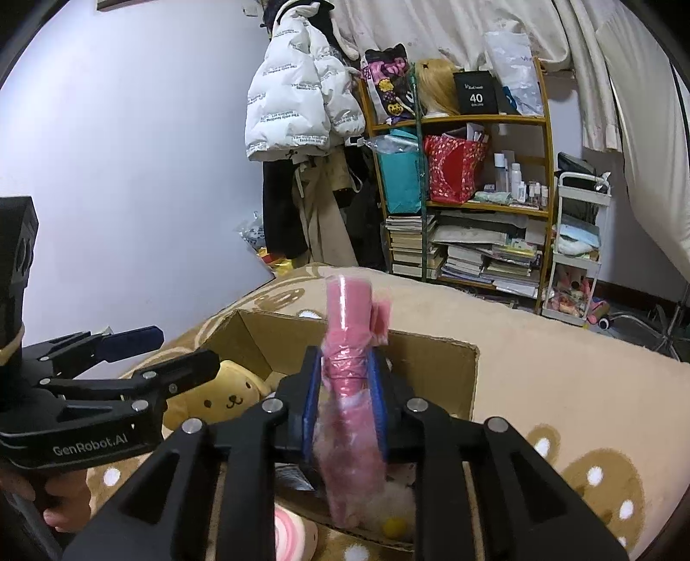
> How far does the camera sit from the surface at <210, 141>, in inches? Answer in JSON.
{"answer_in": 40.2}
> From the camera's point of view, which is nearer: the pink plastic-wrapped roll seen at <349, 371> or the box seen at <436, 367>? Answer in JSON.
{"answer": "pink plastic-wrapped roll"}
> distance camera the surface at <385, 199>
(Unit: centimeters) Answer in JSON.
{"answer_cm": 102.7}
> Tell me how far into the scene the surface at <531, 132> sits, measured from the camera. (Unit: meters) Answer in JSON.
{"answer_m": 0.741}
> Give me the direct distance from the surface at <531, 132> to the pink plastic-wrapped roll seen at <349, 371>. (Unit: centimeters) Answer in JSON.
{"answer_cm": 119.0}
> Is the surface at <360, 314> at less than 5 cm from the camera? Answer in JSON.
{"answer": false}
